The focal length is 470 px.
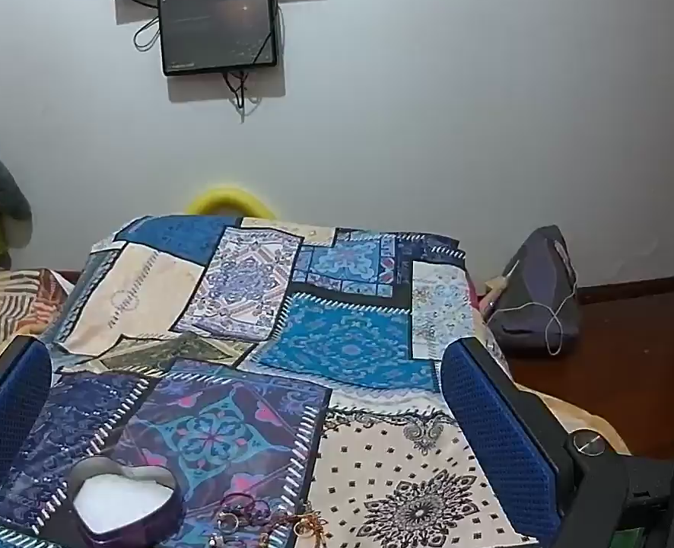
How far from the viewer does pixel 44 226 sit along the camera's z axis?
1695 millimetres

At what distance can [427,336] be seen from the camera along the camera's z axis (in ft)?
2.623

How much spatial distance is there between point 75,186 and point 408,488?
1730mm

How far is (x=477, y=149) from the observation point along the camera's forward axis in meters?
1.606

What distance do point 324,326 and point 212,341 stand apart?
0.201 m

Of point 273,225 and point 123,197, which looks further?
point 123,197

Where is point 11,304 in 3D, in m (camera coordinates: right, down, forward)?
(-0.849, 0.108, 1.032)

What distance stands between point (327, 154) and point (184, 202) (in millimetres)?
563

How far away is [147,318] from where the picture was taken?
775 mm

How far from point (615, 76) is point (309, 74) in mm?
1209

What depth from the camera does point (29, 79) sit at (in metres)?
1.449

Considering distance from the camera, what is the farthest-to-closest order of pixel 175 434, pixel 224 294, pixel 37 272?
pixel 37 272 > pixel 224 294 > pixel 175 434

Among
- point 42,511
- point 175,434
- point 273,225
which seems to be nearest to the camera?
point 42,511

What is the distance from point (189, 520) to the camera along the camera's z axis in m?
0.367

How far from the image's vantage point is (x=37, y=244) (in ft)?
5.666

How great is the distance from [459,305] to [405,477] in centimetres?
48.3

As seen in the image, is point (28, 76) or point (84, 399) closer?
point (84, 399)

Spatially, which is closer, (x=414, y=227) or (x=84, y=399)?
(x=84, y=399)

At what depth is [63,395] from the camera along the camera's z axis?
48.8 cm

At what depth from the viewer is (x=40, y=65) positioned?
4.692ft

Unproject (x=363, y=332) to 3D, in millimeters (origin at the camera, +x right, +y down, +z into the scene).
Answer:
(46, 100, 801)

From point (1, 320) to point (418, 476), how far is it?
3.511 ft

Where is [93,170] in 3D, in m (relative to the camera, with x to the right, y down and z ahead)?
(-0.937, -0.389, 1.610)
